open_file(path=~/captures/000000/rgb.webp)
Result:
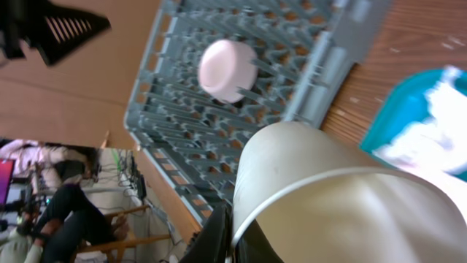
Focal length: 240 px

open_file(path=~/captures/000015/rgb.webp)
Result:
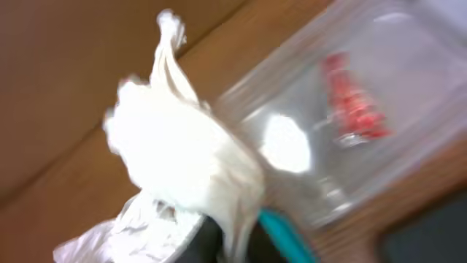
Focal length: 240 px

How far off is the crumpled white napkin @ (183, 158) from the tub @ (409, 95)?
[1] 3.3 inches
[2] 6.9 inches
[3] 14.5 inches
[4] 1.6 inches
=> 3
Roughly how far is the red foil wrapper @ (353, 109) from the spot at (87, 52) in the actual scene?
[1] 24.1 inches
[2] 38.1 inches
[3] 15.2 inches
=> 3
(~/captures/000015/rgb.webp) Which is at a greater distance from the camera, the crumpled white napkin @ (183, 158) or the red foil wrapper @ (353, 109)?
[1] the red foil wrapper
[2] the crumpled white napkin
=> 1
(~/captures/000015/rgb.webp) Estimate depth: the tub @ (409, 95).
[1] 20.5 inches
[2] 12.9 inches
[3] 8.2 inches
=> 2
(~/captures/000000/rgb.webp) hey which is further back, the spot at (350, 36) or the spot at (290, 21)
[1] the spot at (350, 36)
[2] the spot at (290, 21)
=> 2
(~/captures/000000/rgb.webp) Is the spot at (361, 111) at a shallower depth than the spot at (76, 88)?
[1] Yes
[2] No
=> 1
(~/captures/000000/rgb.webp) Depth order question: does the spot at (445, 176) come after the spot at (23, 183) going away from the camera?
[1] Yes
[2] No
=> 2
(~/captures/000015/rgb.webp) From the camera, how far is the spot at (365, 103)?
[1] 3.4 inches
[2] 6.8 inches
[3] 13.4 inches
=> 3
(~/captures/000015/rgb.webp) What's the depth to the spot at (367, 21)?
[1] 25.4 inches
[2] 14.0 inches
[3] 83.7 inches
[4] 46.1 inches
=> 2
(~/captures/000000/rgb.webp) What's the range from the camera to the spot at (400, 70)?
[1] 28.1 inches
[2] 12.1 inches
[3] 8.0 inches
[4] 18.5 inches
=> 2
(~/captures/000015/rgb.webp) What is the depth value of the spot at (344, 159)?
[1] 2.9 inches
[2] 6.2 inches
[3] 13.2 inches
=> 3
